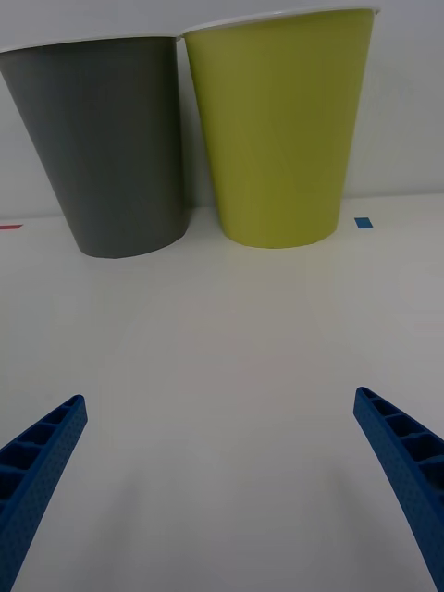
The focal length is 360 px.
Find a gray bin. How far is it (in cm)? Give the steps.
Location: (108, 134)
Edge pixels: (87, 41), (100, 256)
Size in pixels = sqrt((100 - 87)^2 + (256 - 41)^2) = 215 px
Real size: about 23.0 cm
Depth = focal length * real size / size in pixels = 360 * 23.0 / 215 = 38.5 cm
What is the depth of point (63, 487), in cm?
20.9
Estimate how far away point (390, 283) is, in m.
0.36
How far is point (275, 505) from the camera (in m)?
0.19
